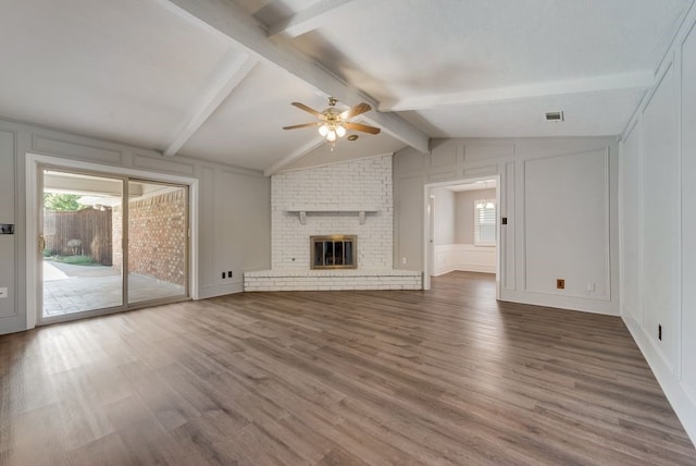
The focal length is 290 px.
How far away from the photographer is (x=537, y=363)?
8.11 ft

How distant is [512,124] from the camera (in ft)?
13.2

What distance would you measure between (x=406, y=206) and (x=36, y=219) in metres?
5.50

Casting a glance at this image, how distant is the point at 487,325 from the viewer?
137 inches

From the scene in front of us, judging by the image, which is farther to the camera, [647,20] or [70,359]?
[70,359]

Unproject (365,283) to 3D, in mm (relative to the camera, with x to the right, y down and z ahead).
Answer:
(350, 986, 5594)

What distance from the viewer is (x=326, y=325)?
3498 mm

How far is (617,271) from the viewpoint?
12.5 feet

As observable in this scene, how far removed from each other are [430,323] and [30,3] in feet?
14.5

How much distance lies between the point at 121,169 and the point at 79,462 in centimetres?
388

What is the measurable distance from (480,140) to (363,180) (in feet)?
7.41

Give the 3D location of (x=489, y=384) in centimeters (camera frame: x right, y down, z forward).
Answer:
(105, 112, 212)

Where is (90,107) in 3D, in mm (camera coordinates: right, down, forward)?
(-2825, -1379, 3150)

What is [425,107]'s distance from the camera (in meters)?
3.53

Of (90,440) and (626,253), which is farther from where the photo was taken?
(626,253)

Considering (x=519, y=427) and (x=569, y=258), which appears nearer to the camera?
(x=519, y=427)

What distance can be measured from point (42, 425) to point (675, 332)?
3.97 metres

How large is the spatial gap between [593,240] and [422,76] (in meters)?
3.29

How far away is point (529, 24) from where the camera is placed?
2.12 metres

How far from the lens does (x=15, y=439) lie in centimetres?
158

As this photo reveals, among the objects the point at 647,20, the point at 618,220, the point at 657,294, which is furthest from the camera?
the point at 618,220

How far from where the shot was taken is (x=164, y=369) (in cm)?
238

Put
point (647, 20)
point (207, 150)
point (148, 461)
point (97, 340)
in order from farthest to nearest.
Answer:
point (207, 150) → point (97, 340) → point (647, 20) → point (148, 461)
